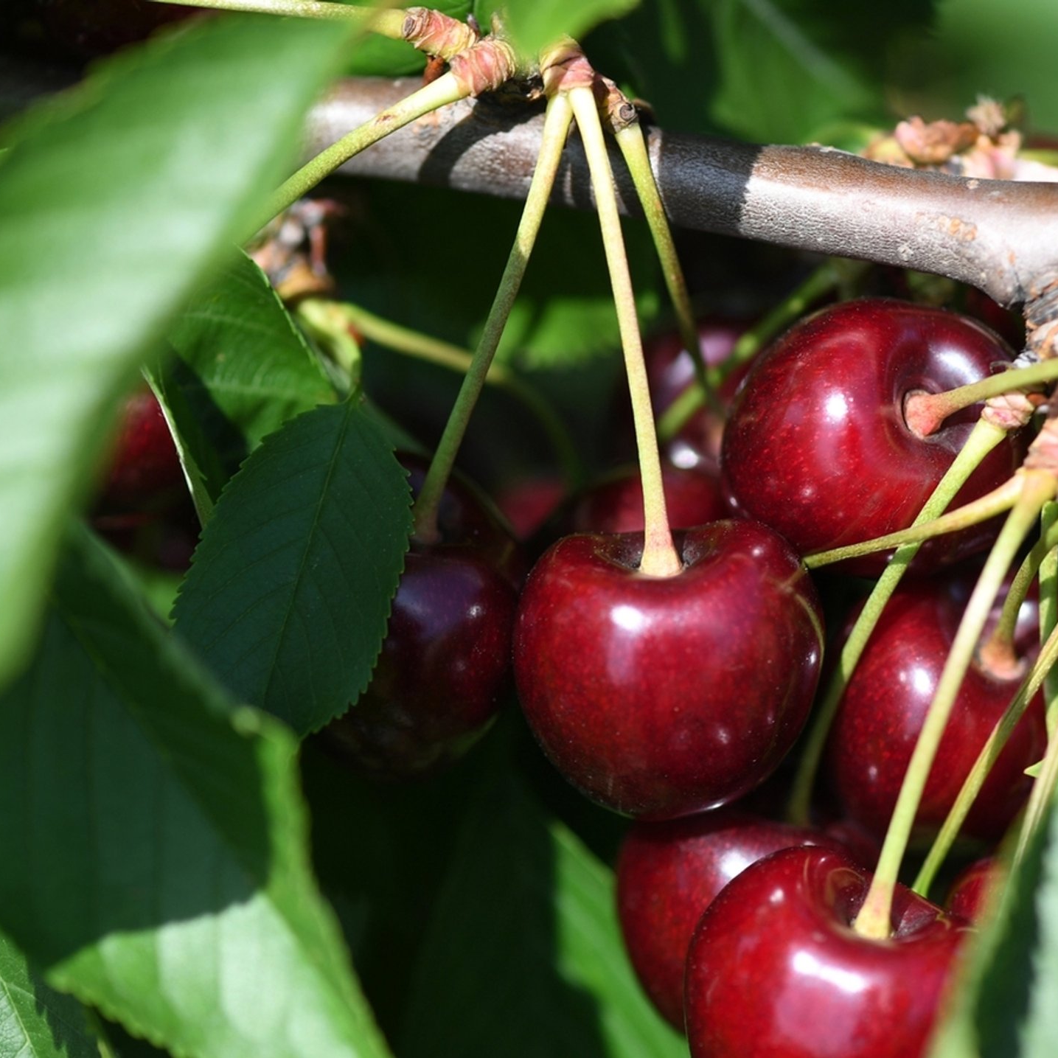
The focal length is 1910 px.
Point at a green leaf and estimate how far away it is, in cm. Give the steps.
Position in the image: (301, 568)
Opposite edges: (262, 707), (352, 399)
Apparent size = sqrt((352 - 262)^2 + (707 - 399)^2) = 321 px
Actual size ≈ 2.7 cm
Depth = focal length * actual size / apparent size = 1910 * 2.7 / 321 = 16.1 cm
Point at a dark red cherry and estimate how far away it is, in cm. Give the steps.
Position in the image: (669, 666)
Opposite edges: (523, 708), (819, 621)
Apparent size = sqrt((819 - 523)^2 + (708 - 621)^2) = 309 px
Actual size ≈ 2.5 cm
Depth = focal length * actual size / apparent size = 1910 * 2.5 / 309 = 15.5 cm
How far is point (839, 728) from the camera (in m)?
0.17
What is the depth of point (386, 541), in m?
0.16
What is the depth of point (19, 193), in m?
0.12
